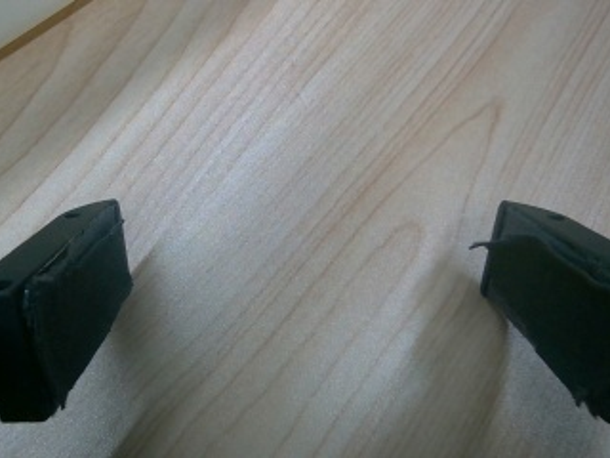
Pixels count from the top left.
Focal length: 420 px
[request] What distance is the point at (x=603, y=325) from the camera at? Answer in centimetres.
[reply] approx. 6.4 centimetres
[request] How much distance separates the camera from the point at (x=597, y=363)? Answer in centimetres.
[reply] approx. 6.5 centimetres
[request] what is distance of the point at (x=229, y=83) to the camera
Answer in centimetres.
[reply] approx. 12.2 centimetres
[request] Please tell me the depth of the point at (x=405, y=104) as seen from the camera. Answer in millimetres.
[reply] approx. 123 millimetres
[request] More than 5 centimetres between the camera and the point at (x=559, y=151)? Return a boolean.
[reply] true
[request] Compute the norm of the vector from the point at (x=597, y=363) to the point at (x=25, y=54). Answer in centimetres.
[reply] approx. 16.2 centimetres
